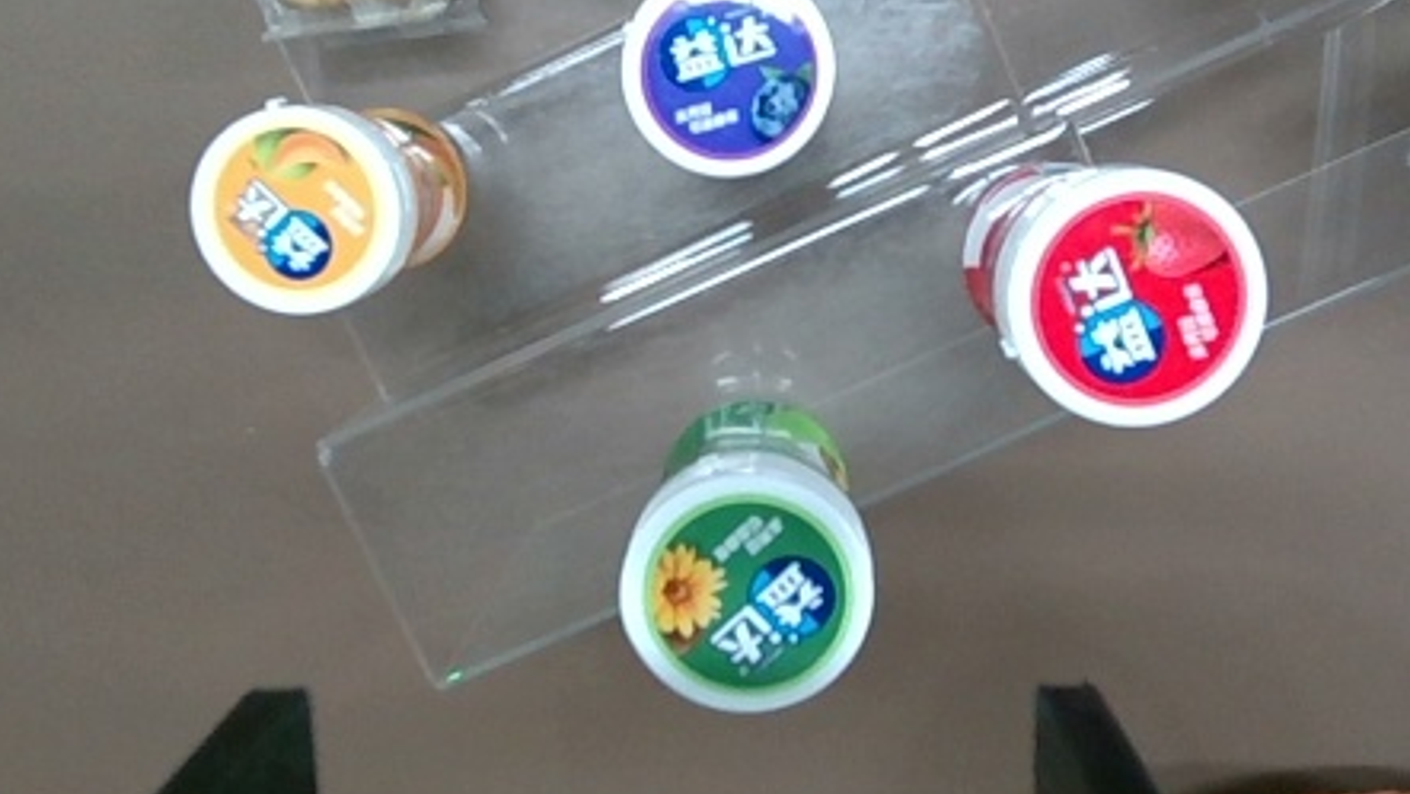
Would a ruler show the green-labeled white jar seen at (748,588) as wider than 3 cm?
Yes.
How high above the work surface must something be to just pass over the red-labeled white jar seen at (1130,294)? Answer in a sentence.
It reaches 23.3 cm.
